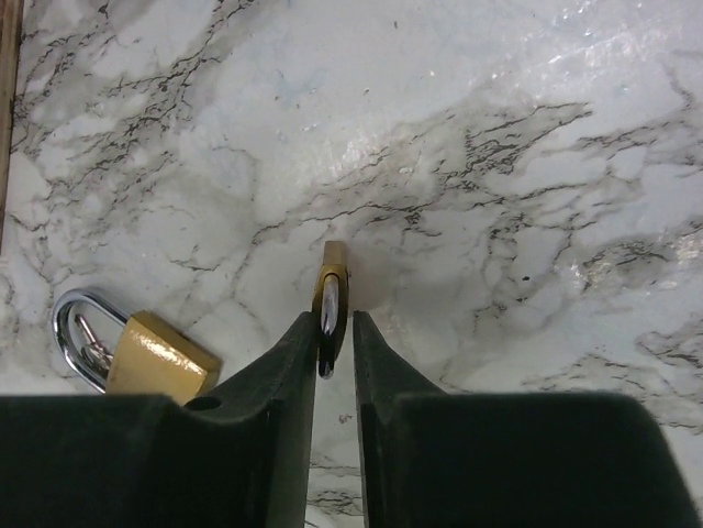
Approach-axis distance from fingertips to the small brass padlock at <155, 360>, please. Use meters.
around 0.018 m
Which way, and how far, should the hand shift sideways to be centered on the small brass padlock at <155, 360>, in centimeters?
left by 8.9 cm
